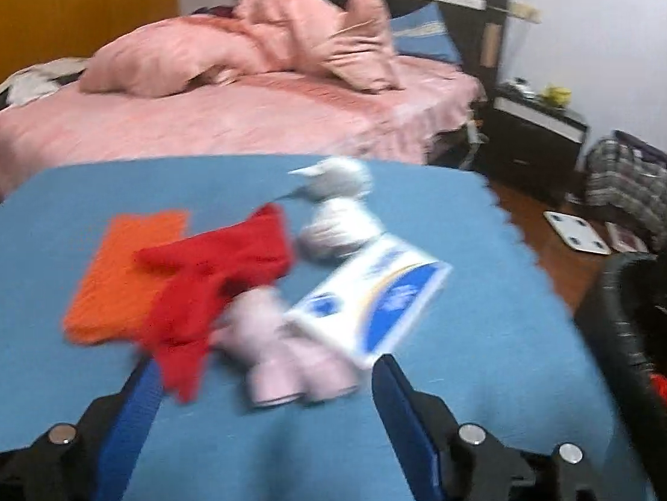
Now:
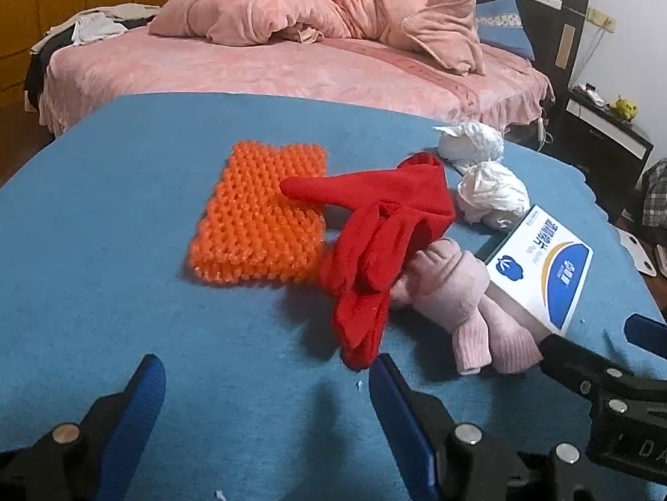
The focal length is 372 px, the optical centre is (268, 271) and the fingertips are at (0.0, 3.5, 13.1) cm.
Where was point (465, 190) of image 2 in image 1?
[309, 230]
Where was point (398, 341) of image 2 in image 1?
[224, 379]
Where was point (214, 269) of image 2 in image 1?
[80, 333]
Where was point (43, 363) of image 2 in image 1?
out of view
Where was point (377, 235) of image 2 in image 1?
[186, 295]
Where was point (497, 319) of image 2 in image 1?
[299, 354]
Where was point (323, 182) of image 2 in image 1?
[170, 248]
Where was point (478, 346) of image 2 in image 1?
[275, 380]
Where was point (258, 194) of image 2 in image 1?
[122, 263]
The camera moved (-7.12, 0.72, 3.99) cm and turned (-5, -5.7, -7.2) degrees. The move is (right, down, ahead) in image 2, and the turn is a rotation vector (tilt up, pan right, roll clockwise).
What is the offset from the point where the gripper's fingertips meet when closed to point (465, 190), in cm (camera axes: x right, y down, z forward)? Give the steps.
Same point in image 1: (309, 230)
Lens distortion: too large to triangulate
Estimated depth ≈ 22.2 cm
Right of the camera ≈ 13.4 cm
Down from the camera ≈ -5.5 cm
Offset = (right, down, depth) - fingertips = (13.4, -5.5, 22.2) - (0.0, 3.5, 13.1) = (13.4, -9.0, 9.1) cm
Between the fingers? no
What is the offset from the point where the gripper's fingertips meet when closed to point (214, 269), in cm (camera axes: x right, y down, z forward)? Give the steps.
Same point in image 1: (80, 333)
Lens distortion: too large to triangulate
Estimated depth ≈ 17.4 cm
Right of the camera = (x - centre x) × depth / focal length = (214 - 268) × 17.4 / 372 = -2.5 cm
Down from the camera = (y - centre y) × depth / focal length = (269 - 271) × 17.4 / 372 = -0.1 cm
Offset = (right, down, depth) - fingertips = (-2.5, -0.1, 17.4) - (0.0, 3.5, 13.1) = (-2.5, -3.6, 4.3) cm
Between the fingers? no
